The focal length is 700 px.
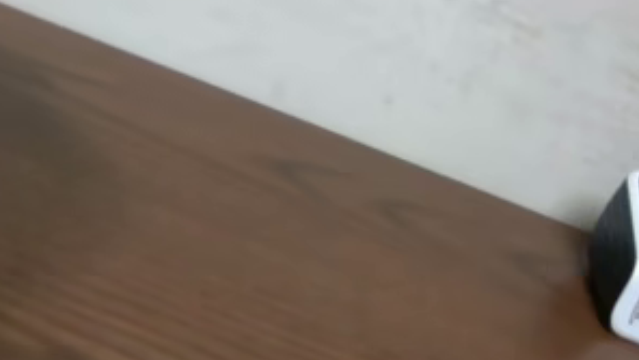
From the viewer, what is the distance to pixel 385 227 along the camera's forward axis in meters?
0.51

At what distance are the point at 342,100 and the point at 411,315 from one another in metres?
0.24

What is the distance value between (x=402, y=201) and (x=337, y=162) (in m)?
0.06

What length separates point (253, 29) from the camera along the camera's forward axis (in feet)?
1.95

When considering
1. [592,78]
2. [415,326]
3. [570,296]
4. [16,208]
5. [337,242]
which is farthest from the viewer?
[592,78]

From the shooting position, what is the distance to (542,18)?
56.3cm

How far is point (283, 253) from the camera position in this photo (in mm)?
436

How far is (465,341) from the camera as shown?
419mm

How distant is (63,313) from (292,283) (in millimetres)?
133

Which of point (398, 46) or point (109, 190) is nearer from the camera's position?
point (109, 190)

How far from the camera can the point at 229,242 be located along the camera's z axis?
0.42 meters

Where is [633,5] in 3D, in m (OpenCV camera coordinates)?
(0.245, -0.136, 0.552)

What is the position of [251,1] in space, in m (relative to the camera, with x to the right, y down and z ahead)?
(-0.054, -0.143, 0.583)

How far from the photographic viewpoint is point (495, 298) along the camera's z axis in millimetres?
476

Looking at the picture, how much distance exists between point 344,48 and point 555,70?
174 millimetres

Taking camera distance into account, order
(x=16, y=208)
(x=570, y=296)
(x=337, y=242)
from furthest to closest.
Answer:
(x=570, y=296), (x=337, y=242), (x=16, y=208)

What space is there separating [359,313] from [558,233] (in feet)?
0.87

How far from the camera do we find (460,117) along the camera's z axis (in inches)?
23.74

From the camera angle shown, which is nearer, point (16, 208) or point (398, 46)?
point (16, 208)

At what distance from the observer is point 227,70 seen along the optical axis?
0.61 m

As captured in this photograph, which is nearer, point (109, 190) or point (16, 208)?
point (16, 208)

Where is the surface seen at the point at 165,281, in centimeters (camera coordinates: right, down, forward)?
(-8.2, 5.5, 37.3)

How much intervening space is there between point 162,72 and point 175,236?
0.23 m
